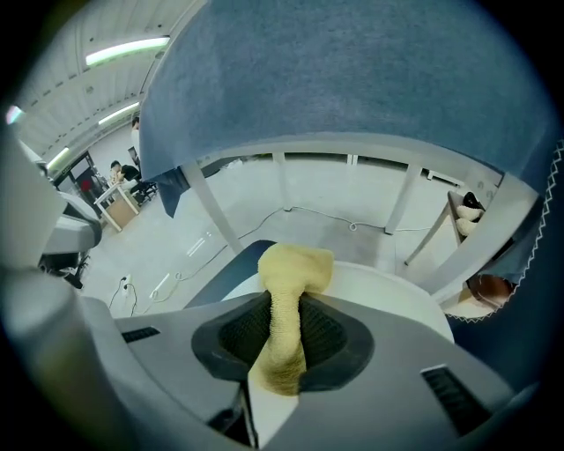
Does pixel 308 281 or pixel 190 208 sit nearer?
pixel 308 281

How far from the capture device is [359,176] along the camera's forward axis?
121.4 centimetres

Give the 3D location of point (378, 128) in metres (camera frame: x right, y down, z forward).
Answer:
(0.068, -0.072, 0.072)

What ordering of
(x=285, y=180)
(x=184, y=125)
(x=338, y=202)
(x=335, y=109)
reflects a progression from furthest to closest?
(x=338, y=202) > (x=285, y=180) > (x=184, y=125) > (x=335, y=109)

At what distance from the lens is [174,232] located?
1105 mm

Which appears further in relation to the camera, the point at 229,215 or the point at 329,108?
the point at 229,215

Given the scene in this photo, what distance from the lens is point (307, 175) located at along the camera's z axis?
1.382 meters

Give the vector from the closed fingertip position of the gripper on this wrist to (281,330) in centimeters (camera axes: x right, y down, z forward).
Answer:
(0.4, 3.4, -1.2)

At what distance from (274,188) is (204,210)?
0.781 m

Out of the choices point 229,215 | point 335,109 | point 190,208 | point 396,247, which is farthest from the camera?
point 190,208

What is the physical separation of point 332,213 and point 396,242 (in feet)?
1.460

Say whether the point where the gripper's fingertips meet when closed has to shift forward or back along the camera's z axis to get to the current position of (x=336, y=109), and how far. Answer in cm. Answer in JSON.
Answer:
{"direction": "back", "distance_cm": 3.2}

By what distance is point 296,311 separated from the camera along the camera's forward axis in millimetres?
99

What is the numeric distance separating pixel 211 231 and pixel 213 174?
5.513 ft

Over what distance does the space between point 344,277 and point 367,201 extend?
99.1cm

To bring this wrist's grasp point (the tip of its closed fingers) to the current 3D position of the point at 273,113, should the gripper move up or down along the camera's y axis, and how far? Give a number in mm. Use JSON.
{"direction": "up", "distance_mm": 151}

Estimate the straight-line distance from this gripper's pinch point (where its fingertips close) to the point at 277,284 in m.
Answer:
0.004

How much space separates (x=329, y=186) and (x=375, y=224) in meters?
0.564

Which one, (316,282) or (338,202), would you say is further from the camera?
(338,202)

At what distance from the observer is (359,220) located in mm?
803

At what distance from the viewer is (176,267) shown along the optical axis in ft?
2.559

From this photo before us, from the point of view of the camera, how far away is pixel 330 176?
1.289 m

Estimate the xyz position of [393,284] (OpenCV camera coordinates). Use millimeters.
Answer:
(133, 72, 128)

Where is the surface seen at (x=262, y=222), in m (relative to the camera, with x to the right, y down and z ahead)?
(-0.167, -0.029, 0.965)

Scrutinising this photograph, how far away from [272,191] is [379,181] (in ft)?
3.439

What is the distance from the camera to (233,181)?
1.684 m

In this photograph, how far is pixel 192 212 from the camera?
1297mm
